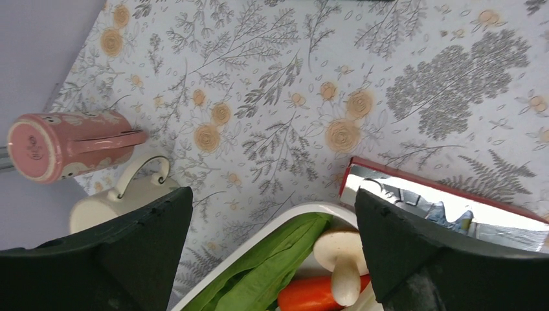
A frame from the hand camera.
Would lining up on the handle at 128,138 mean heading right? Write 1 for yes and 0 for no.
0
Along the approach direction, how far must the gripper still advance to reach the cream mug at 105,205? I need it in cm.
It's 8.1 centimeters.
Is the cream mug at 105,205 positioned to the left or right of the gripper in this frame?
I'd say left.
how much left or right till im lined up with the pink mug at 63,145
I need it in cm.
From here, 24.8 centimeters to the left.
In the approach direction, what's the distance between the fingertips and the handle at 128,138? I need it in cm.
I'd say 17.3 centimeters.
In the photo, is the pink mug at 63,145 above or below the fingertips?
In the photo, the pink mug at 63,145 is above the fingertips.
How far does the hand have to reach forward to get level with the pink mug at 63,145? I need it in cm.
Around 13.8 centimeters to go.
